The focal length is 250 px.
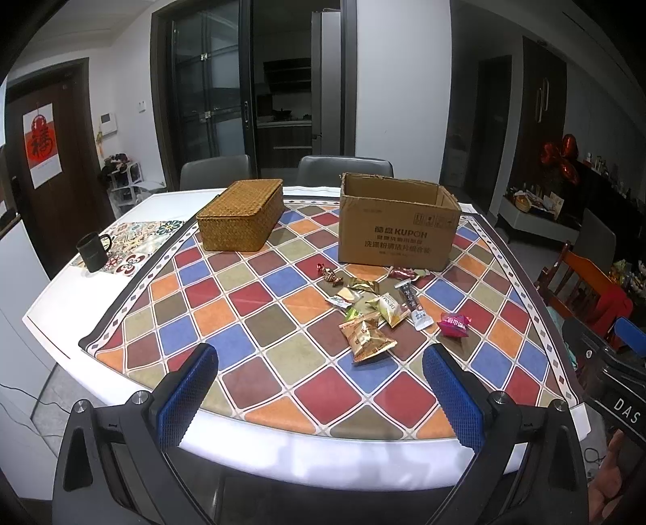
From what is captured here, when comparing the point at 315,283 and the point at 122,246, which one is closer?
the point at 315,283

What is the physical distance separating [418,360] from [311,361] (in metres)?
0.157

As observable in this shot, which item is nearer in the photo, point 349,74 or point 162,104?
point 349,74

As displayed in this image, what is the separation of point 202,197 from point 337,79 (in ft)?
3.860

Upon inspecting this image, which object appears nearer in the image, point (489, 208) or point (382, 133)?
point (382, 133)

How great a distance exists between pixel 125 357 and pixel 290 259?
1.279 feet

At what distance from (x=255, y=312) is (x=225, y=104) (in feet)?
5.728

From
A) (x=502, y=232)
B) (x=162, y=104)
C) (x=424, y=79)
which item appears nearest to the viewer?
(x=424, y=79)

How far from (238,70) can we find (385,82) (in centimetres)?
100.8

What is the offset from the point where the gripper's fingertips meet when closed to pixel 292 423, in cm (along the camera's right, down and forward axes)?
(-3.4, 14.7, 13.4)

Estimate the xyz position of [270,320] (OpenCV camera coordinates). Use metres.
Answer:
(-0.081, 0.076, 0.396)

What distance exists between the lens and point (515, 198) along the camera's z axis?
5.873ft

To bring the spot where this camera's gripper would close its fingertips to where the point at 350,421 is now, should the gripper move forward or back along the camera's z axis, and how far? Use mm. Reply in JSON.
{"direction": "forward", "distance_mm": 136}

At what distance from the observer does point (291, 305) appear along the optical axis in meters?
0.423

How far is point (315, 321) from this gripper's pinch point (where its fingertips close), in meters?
0.268

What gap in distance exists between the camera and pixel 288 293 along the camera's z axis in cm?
44.7

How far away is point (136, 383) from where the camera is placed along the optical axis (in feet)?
0.922

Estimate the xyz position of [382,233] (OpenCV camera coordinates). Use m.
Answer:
(0.118, -0.077, 0.451)

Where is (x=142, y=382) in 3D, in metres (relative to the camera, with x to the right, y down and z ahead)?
(-0.274, 0.166, 0.285)

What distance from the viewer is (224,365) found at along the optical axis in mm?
326

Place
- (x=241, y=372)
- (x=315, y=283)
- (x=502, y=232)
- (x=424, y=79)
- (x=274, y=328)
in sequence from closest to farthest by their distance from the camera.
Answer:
(x=241, y=372) < (x=274, y=328) < (x=315, y=283) < (x=424, y=79) < (x=502, y=232)

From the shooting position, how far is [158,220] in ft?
2.397

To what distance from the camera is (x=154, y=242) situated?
61.1 centimetres

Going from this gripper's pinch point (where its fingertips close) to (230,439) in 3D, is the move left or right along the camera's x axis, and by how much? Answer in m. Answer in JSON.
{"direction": "left", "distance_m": 0.109}

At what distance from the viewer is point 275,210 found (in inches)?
25.09

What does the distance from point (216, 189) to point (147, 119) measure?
1.400 m

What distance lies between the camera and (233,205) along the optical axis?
0.542 m
